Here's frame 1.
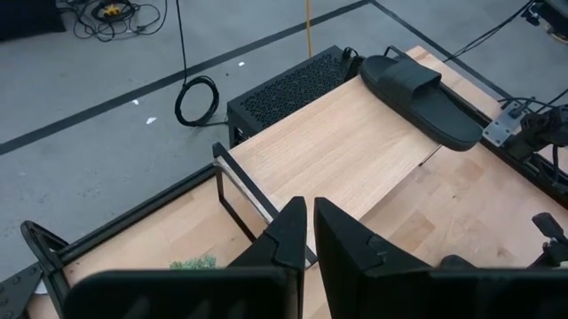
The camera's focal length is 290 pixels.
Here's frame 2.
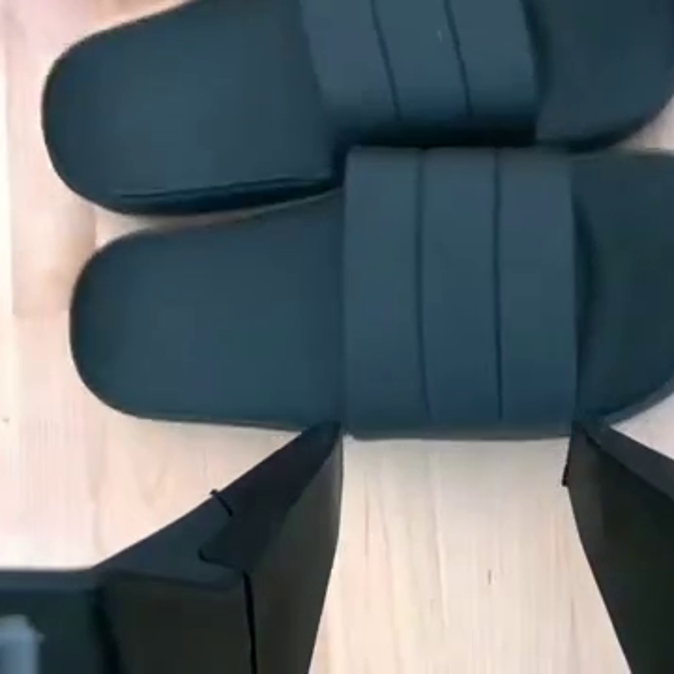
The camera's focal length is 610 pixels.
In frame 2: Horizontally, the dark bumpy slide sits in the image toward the left.
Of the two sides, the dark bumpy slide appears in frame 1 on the right.
